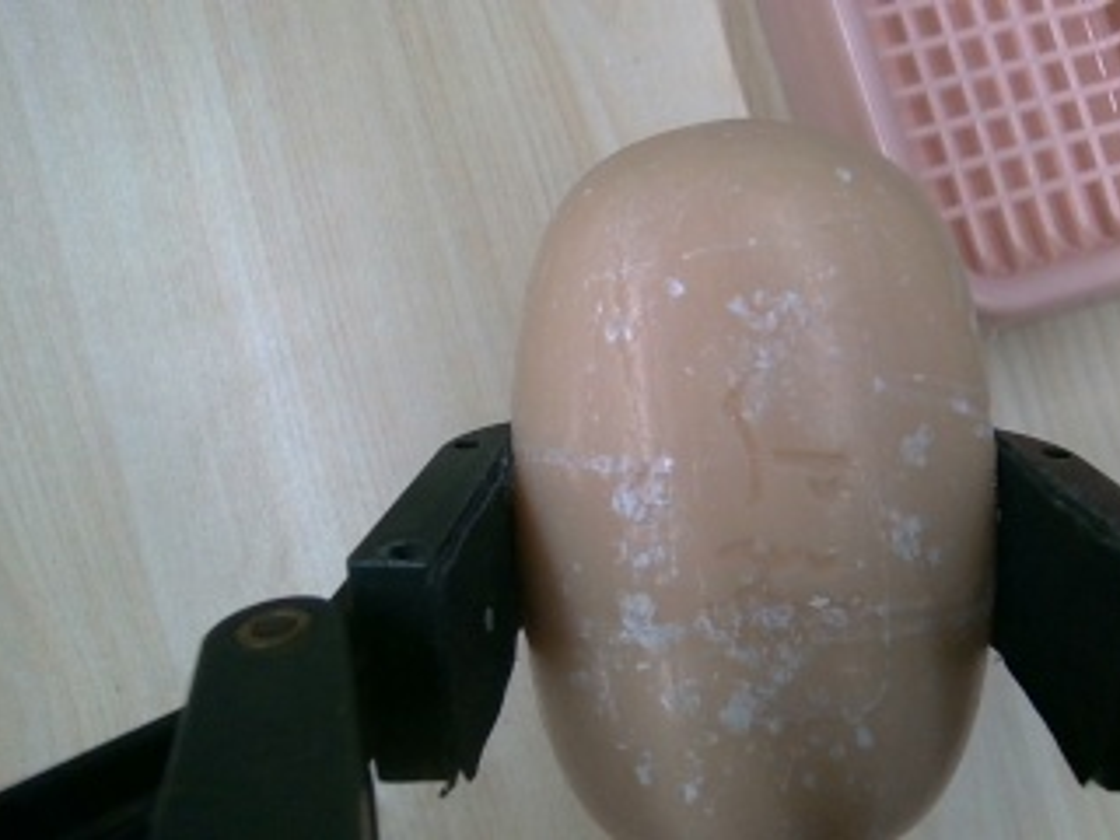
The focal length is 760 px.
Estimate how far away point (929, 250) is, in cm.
7.5
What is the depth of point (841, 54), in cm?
15.2
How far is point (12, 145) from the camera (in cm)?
16.6
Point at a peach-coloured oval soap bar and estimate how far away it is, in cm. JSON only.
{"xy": [747, 474], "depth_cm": 6.9}
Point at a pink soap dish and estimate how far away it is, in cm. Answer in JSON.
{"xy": [1055, 134], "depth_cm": 17.0}
